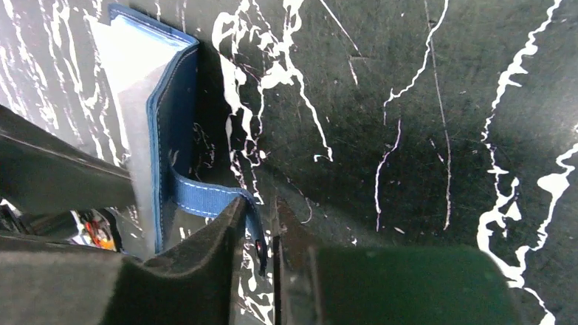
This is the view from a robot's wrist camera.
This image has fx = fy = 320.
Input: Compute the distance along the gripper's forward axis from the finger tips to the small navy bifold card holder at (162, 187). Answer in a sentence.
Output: Looking down the gripper's axis, the fingertips are behind the small navy bifold card holder at (162, 187) by 0.8 centimeters.
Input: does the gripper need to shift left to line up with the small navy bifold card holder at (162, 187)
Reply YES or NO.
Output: YES
